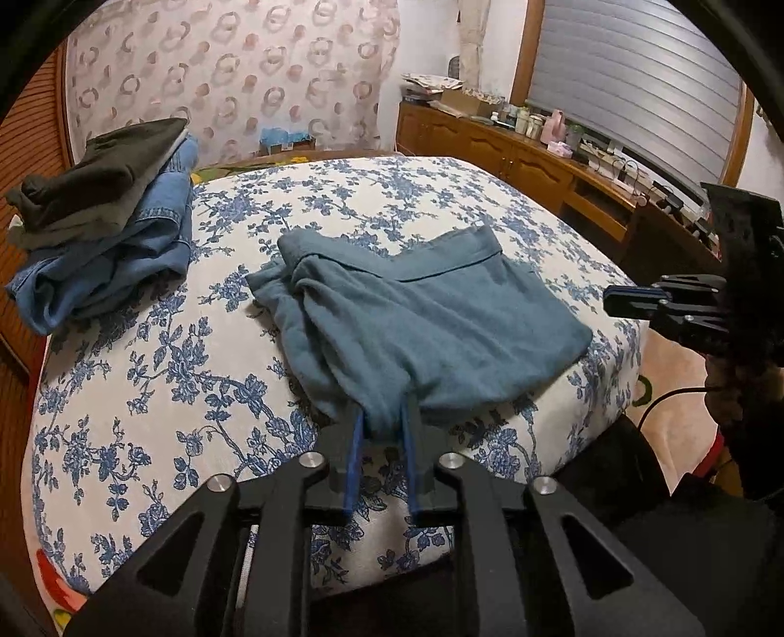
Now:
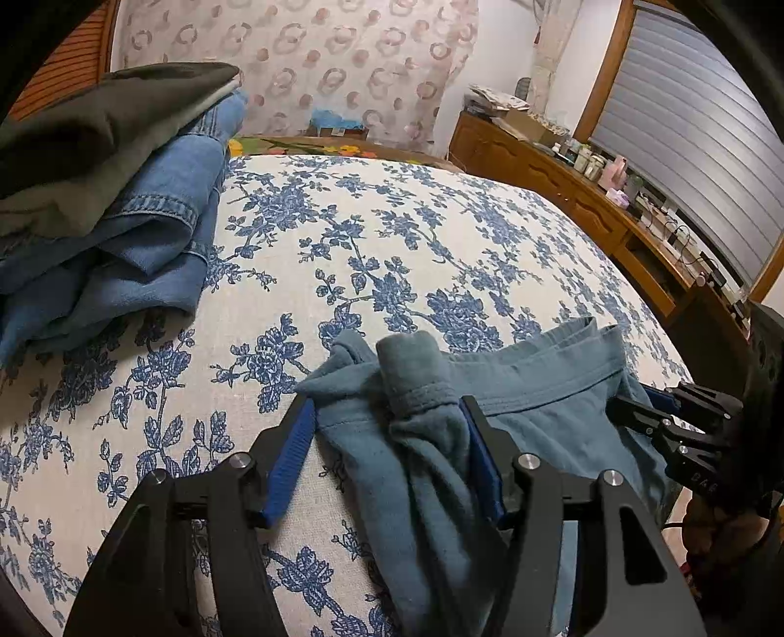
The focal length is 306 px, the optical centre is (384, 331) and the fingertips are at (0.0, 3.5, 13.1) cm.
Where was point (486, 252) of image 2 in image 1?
[387, 206]
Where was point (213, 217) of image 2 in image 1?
[189, 224]
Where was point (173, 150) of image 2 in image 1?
[158, 183]
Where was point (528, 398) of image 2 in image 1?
[401, 279]
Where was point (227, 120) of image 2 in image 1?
[186, 158]
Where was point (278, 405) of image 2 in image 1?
[237, 306]
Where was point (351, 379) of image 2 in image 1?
[273, 271]
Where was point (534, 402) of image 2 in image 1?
[406, 280]
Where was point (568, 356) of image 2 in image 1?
[438, 250]
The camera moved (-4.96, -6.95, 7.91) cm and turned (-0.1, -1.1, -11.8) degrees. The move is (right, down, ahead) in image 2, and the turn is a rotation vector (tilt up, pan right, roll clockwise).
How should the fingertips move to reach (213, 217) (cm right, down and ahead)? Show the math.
In image 1: (189, 224)
Lens distortion: too large to triangulate
Depth by eye ≈ 15.8 cm
Right of the camera ≈ -10.6 cm
Down from the camera ≈ -7.0 cm
From the fingertips = (right, down, depth) - fingertips = (-10.6, -7.0, 15.8) - (0.0, 3.5, 13.1) = (-10.6, -10.5, 2.7) cm
Is that point where the fingertips would close? no
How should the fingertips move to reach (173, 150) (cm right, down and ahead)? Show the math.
In image 1: (158, 183)
Lens distortion: too large to triangulate
Depth by eye ≈ 11.1 cm
Right of the camera ≈ -11.2 cm
Down from the camera ≈ -9.6 cm
From the fingertips = (right, down, depth) - fingertips = (-11.2, -9.6, 11.1) - (0.0, 3.5, 13.1) = (-11.2, -13.1, -2.0) cm
Is that point where the fingertips would close? no
